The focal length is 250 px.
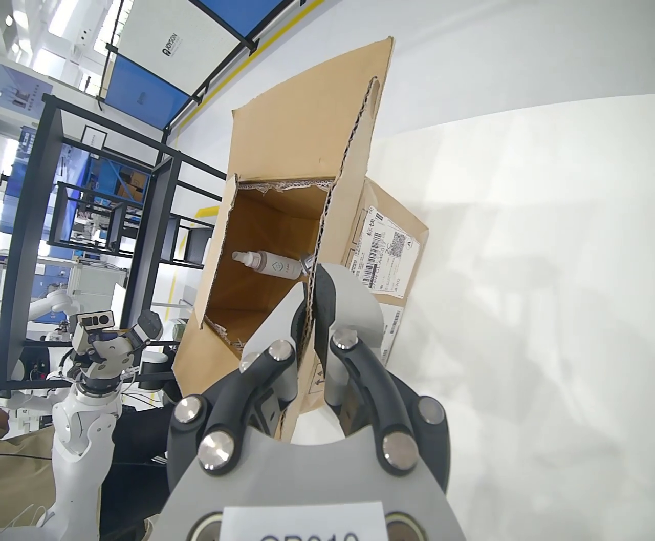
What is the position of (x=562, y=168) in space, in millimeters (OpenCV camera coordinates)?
(259, -106, 245)

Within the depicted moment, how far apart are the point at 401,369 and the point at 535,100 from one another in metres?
1.030

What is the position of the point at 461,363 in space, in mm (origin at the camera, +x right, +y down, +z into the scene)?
(162, 112, 283)

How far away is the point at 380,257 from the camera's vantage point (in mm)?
244

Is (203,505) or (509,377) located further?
(509,377)

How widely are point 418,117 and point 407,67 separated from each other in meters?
0.322

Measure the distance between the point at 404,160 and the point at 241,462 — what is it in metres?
0.418

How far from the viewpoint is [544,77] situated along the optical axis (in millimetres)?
751

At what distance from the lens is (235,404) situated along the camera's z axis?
6.6cm

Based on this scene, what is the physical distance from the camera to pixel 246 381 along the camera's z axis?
0.237ft

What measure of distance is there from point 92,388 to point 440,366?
54.6 centimetres

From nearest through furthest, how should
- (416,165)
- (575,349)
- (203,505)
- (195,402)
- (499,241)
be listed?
(203,505)
(195,402)
(575,349)
(499,241)
(416,165)

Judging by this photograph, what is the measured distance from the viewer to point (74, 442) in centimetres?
39.0

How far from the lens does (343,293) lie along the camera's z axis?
0.093m

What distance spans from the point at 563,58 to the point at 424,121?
19.48 inches

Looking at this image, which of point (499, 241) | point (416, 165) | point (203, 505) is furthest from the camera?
point (416, 165)

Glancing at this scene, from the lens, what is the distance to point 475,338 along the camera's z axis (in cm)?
27.7

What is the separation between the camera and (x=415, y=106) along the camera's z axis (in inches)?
42.76

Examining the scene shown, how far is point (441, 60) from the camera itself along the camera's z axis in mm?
1029

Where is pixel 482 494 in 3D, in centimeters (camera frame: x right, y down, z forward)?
(17.4, 24.3, 24.7)

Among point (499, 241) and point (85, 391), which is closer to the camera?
point (499, 241)

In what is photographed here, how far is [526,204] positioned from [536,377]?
0.183m

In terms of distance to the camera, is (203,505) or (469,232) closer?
(203,505)
